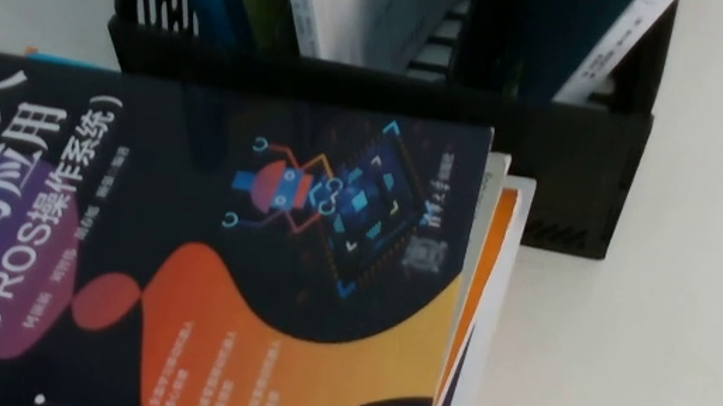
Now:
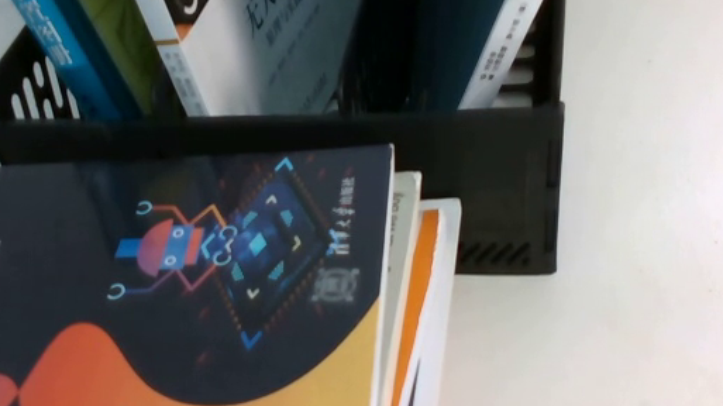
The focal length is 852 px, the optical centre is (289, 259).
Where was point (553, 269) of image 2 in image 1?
[602, 256]
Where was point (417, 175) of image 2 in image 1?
[508, 158]
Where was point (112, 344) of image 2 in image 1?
[224, 268]
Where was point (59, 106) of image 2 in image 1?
[173, 9]
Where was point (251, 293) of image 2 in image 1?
[349, 246]
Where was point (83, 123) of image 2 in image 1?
[202, 40]
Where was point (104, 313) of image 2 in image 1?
[219, 238]
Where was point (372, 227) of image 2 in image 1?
[464, 206]
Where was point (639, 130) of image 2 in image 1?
[708, 133]
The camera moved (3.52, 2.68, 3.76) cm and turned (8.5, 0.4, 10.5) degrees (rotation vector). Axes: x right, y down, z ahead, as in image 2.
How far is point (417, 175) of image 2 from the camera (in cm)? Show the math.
Match in image 1: (508, 158)
Lens distortion: small
Without the rotation = (508, 158) rotated by (-8.5, -0.4, -10.5) degrees = (489, 247)
Shift in x = 489 - 417 = 72 px
Pixels from centre = 489 - 289 = 200 px
Depth = (focal length × move right - pixels from centre × move ahead) / shift = (852 × 3.52 - 200 × 3.76) / 72 = (2999.04 - 752) / 72 = 2247.04 / 72 = 31.2 cm
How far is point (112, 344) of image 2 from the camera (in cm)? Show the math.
Match in image 1: (224, 268)
Lens distortion: small
Without the rotation = (224, 268) rotated by (-8.5, -0.4, -10.5) degrees = (232, 407)
Shift in x = 232 - 112 = 120 px
Pixels from centre = 232 - 289 = -57 px
Depth = (focal length × move right - pixels from centre × move ahead) / shift = (852 × 3.52 - (-57) × 3.76) / 120 = (2999.04 - (-214.32)) / 120 = 3213.36 / 120 = 26.8 cm
